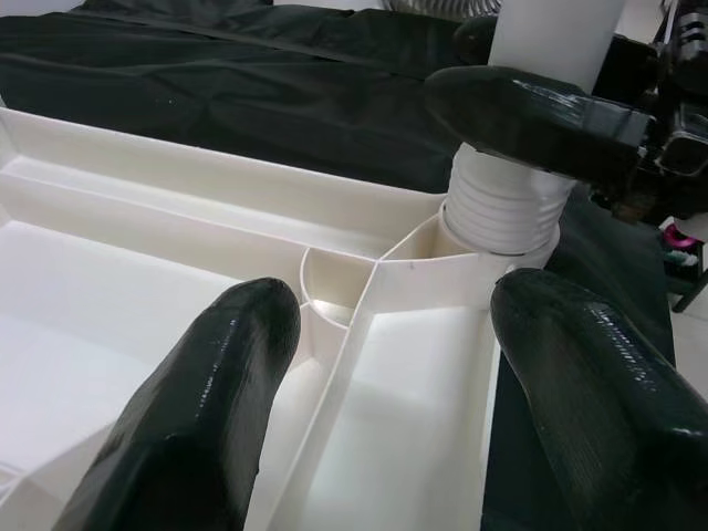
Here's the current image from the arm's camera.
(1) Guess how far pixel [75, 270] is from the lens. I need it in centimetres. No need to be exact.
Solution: Approximately 23cm
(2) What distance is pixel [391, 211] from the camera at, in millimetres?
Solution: Approximately 231mm
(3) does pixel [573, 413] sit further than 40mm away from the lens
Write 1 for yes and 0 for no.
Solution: 1
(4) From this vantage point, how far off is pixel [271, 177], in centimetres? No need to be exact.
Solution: Approximately 25cm
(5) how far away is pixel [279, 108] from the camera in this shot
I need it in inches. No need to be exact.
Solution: Approximately 15in
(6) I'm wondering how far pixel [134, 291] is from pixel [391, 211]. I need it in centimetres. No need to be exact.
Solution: Approximately 14cm
